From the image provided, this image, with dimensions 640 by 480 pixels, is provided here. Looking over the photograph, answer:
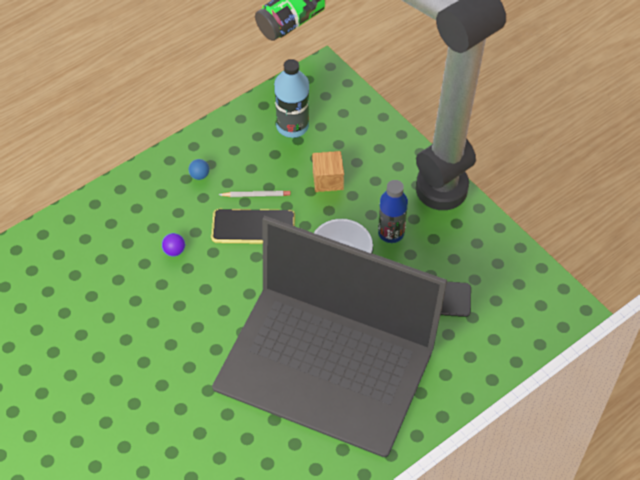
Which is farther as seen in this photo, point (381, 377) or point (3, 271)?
point (3, 271)

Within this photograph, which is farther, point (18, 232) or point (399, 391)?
point (18, 232)

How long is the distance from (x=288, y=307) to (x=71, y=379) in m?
0.40

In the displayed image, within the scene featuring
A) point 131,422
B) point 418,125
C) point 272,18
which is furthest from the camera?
point 418,125

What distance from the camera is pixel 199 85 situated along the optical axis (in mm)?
3681

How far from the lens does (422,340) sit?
6.873 ft

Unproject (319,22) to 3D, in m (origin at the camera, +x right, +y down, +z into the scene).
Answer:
(-0.002, -0.687, 3.829)

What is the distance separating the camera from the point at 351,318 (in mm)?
2133

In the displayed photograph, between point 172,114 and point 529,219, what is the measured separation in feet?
3.60

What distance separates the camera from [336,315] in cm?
214.5

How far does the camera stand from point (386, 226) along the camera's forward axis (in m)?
2.21

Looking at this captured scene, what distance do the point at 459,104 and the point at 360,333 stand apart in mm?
433

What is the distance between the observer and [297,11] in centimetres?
239.0

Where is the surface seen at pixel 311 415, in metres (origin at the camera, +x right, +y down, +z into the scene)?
(-0.014, 0.295, 2.040)

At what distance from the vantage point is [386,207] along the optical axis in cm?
216.9

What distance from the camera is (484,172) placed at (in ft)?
11.47

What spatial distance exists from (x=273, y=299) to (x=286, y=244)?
15.5cm
